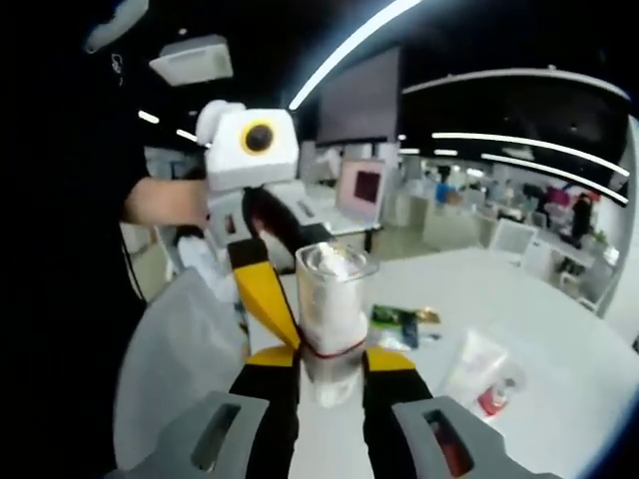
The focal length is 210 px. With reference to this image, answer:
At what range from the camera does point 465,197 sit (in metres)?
2.735

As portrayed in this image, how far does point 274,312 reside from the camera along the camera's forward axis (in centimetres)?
9.7

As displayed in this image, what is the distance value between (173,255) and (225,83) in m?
3.360

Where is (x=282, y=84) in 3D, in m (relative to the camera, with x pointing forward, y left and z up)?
(2.649, 0.841, 2.749)

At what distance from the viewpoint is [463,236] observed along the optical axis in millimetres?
2382

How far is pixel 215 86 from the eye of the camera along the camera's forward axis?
2276mm

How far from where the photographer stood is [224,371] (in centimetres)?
28.4

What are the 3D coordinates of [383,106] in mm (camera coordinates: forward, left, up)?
(526, -156, 439)

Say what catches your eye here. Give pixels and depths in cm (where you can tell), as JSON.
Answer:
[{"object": "red cap", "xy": [490, 402]}, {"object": "grey chair", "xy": [170, 368], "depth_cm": 17.7}, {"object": "red band", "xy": [334, 355]}, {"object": "green sachet", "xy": [399, 319], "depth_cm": 47.6}]

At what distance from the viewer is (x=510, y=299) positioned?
52.5 centimetres

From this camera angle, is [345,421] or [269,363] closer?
[269,363]

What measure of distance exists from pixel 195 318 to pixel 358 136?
2.313 feet

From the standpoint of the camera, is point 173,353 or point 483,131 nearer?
point 173,353

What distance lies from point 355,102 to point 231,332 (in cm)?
82.0

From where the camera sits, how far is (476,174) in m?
3.467

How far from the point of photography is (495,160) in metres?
3.062

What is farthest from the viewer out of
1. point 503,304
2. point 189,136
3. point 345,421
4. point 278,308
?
point 189,136
